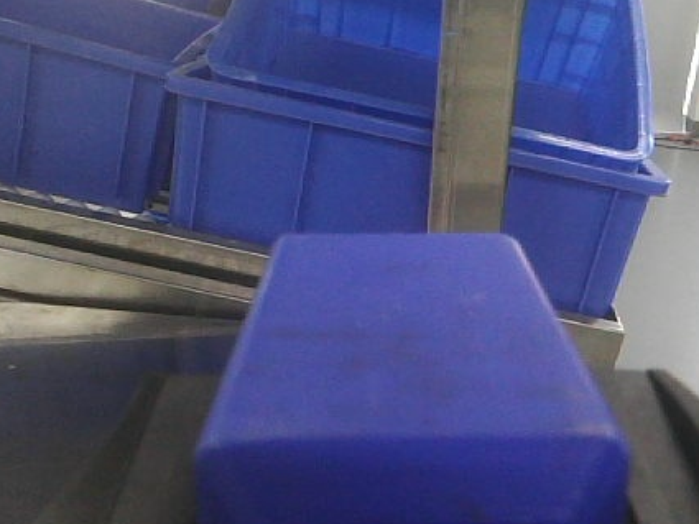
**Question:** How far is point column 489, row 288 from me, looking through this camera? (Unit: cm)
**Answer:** About 9.7 centimetres.

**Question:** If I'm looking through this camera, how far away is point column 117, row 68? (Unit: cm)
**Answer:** About 80.5 centimetres.

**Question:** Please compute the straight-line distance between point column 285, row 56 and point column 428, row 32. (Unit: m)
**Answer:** About 0.180 metres.

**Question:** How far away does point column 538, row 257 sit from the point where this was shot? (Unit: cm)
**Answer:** About 77.6 centimetres.

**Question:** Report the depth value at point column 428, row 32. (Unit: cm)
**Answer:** About 99.8 centimetres.

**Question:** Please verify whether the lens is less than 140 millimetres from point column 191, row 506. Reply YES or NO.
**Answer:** YES.

